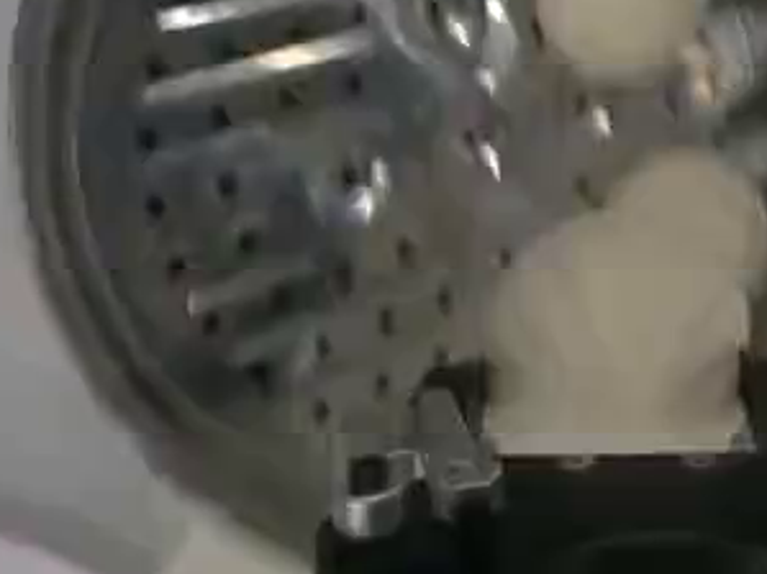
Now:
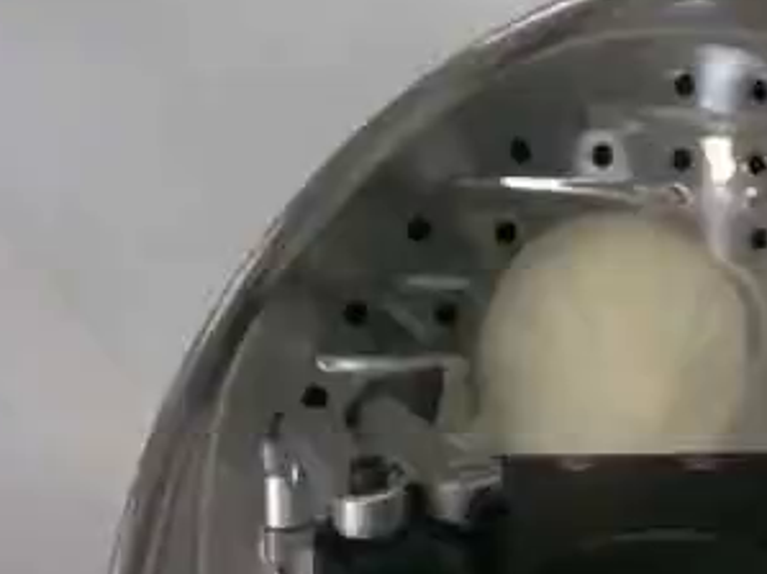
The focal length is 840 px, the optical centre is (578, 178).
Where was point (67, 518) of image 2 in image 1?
[4, 386]
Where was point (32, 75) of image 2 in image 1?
out of view
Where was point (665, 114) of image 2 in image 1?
out of view
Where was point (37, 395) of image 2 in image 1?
out of view
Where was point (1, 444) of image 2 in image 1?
out of view
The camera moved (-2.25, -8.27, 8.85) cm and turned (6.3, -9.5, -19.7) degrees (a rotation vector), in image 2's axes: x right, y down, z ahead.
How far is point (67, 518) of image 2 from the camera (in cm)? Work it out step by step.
In image 1: (4, 386)
Lens distortion: too large to triangulate
Estimated depth ~ 34.1 cm
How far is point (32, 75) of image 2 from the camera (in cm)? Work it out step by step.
In image 1: out of view, so can't triangulate
Estimated depth ~ 33.7 cm
